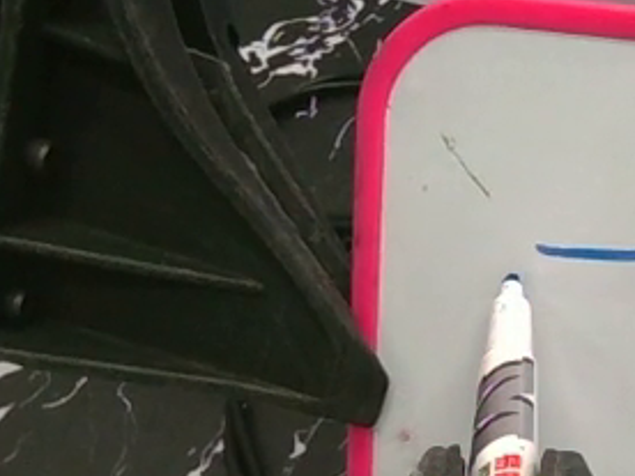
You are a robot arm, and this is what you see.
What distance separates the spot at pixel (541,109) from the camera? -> 7.3in from the camera.
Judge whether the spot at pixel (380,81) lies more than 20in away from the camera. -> no
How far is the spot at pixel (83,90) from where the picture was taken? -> Around 7.8in.
